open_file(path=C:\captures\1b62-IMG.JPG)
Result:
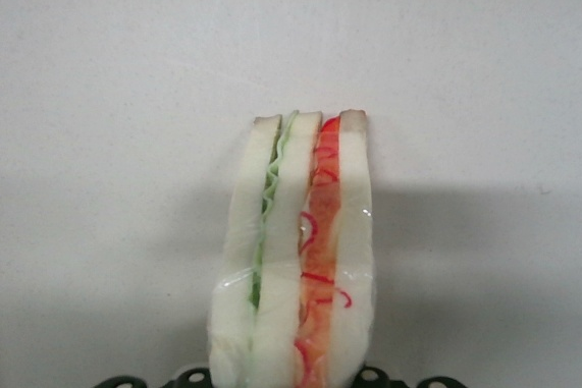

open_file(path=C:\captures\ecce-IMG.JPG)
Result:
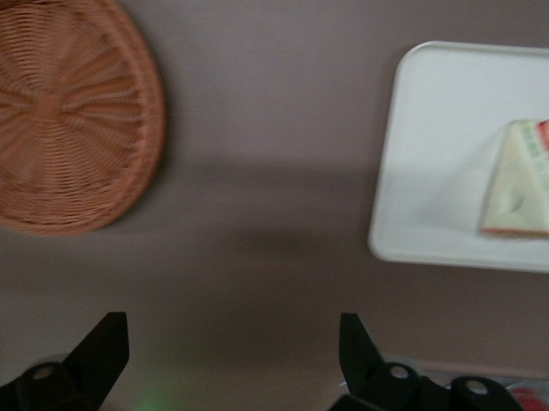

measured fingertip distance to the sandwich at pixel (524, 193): 44.4 centimeters
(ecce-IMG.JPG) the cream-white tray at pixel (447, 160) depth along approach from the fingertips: 28.9 centimeters
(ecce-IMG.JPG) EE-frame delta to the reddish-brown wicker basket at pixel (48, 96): 23.8 centimeters left, then 13.2 centimeters up, then 28.4 centimeters forward
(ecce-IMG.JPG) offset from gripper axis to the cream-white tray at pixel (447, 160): 23.9 centimeters right, then 5.6 centimeters up
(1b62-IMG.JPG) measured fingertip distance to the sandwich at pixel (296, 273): 5.6 centimeters
